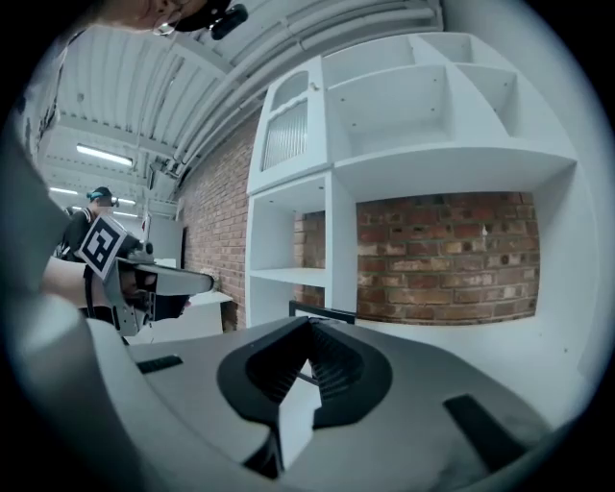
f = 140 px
How far into the scene is the point at <266, 159>, counting from the camera?
[A] 0.65 meters [B] 0.43 meters
Answer:
[B] 0.43 meters
From the camera's point of view, which is nearer: the point at <233, 185> or the point at <258, 206>?
[A] the point at <258, 206> [B] the point at <233, 185>
Answer:
[A] the point at <258, 206>
How do the point at <282, 241> and the point at <342, 272> compare, which is closer to the camera?
[A] the point at <342, 272> [B] the point at <282, 241>
Answer:
[A] the point at <342, 272>
i need the depth for the point at <395, 144>
[A] 0.44 meters [B] 0.87 meters
Answer:
[A] 0.44 meters
Tell me the distance from the viewpoint to the point at <207, 299>.
[A] 0.29 meters [B] 0.60 meters [C] 0.41 meters [D] 0.86 meters
Answer:
[D] 0.86 meters
